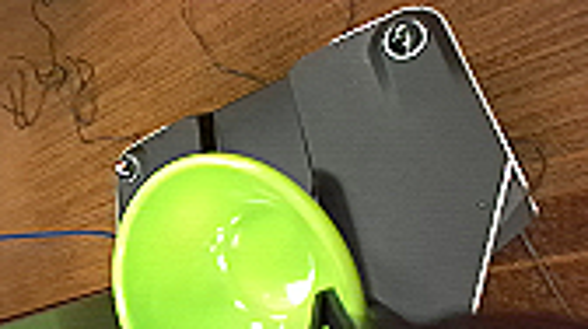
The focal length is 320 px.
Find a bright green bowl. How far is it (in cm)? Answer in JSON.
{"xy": [236, 250], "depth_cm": 15.9}
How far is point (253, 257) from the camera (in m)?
0.15
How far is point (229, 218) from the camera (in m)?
0.16
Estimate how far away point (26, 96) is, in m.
1.22
